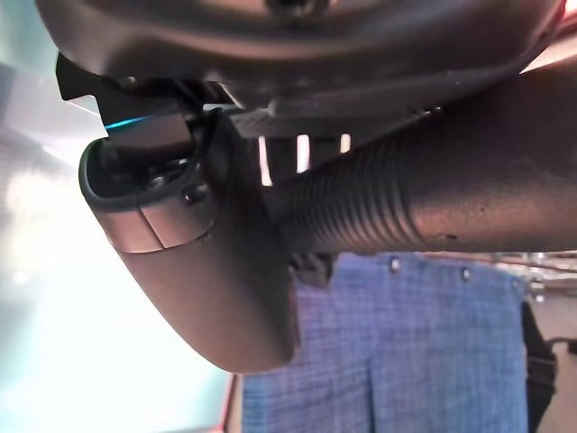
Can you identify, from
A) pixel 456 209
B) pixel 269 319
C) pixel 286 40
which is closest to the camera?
pixel 286 40

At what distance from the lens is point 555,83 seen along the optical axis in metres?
0.055

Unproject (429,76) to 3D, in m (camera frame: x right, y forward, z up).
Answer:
(0.029, 0.055, 0.030)

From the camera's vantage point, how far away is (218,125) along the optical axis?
0.067 metres

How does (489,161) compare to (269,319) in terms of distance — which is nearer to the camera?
(489,161)

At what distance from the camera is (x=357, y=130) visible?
0.094m

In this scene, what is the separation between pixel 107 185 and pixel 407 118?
0.265 ft

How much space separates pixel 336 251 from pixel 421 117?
0.047 metres

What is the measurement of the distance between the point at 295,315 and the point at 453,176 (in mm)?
75

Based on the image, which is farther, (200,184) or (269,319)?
(269,319)

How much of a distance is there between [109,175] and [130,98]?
1.8 cm

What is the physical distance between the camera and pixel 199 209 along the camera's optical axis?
6.6cm

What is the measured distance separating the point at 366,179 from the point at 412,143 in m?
0.015

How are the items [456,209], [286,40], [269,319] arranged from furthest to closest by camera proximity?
1. [269,319]
2. [456,209]
3. [286,40]

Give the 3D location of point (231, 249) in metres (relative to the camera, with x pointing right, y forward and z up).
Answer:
(-0.016, 0.076, -0.007)

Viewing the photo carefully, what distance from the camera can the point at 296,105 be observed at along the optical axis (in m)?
0.062

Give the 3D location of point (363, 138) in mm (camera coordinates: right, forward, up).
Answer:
(27, 97, 31)

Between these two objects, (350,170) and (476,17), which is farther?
(350,170)

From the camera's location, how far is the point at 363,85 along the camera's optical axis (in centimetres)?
5.7

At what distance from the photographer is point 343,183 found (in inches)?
3.27

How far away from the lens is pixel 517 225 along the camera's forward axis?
0.063 m

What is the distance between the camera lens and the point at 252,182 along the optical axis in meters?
0.081

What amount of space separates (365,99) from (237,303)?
0.067 metres
